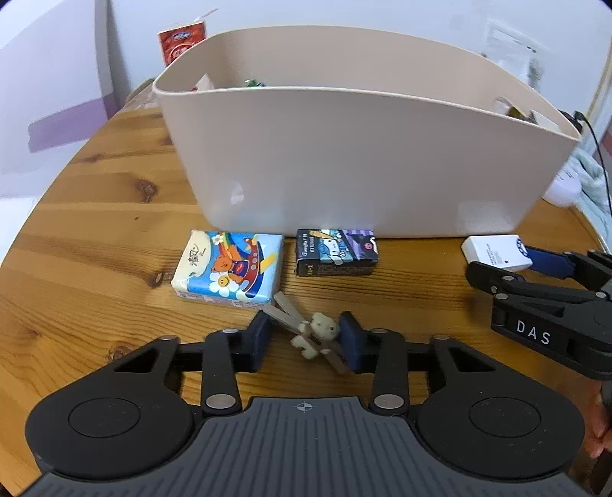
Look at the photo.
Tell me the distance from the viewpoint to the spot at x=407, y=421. Depth: 5.4 cm.
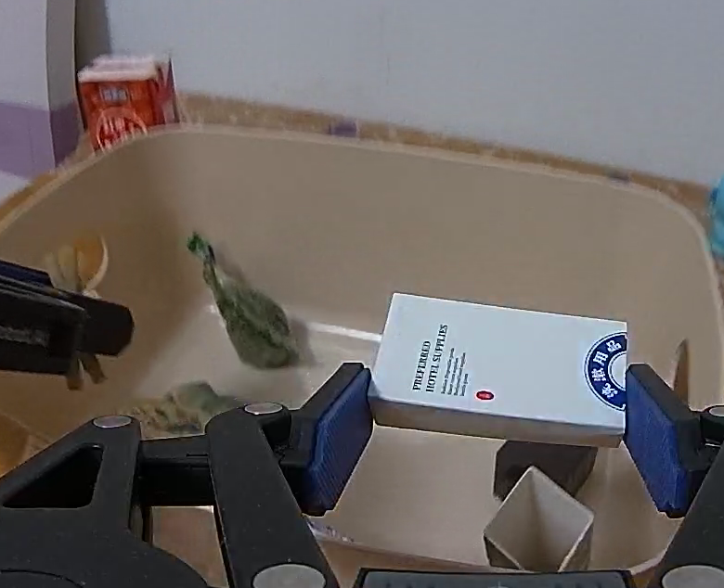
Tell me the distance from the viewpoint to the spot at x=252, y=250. Depth: 38.5 cm.
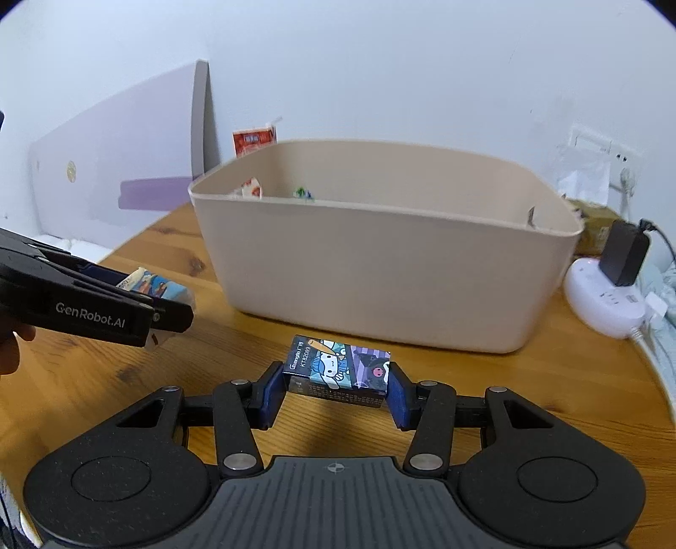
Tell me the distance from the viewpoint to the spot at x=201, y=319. Depth: 27.2 cm.
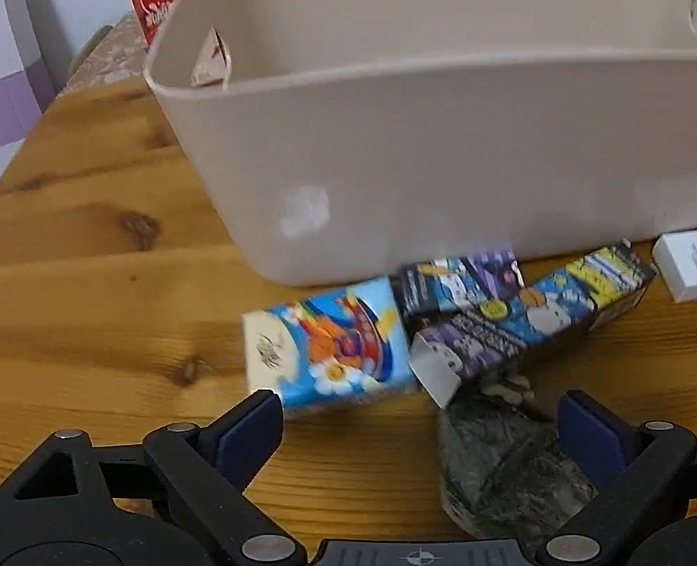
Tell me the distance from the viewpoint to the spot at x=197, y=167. Depth: 17.9 cm.
